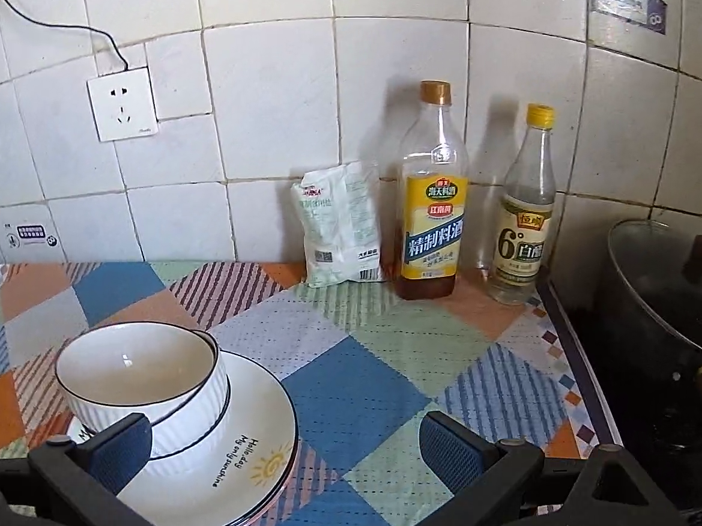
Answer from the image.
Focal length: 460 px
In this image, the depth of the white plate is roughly 34.6cm.
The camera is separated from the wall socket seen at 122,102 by 50.3cm.
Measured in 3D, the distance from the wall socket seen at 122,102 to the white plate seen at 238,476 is 45.8cm.
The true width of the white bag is 9.1cm.
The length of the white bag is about 13.8cm.
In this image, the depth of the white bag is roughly 52.3cm.
